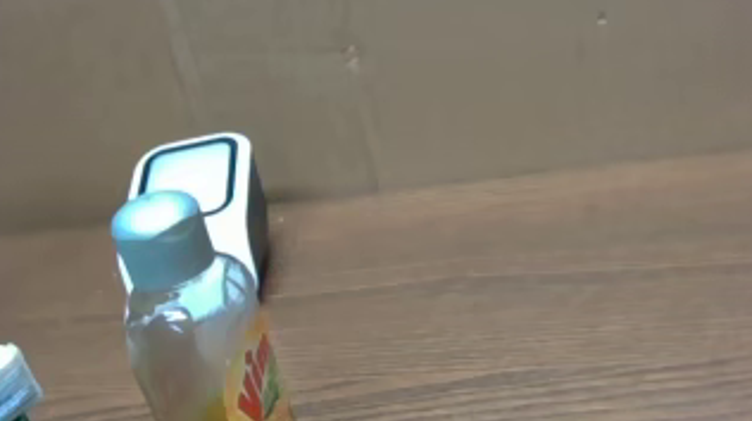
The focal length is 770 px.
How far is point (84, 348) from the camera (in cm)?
51.8
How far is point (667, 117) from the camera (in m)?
0.574
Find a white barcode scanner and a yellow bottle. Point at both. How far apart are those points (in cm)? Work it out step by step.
White barcode scanner: at (203, 165), depth ~ 54.6 cm
Yellow bottle: at (198, 336), depth ~ 26.8 cm
Offset across the image ~ 10.4 cm
Depth offset = 54.6 - 26.8 = 27.8 cm
Total distance = sqrt(offset across the image**2 + depth offset**2) = sqrt(10.4**2 + 27.8**2) = 29.7 cm
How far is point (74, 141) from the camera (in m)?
0.692
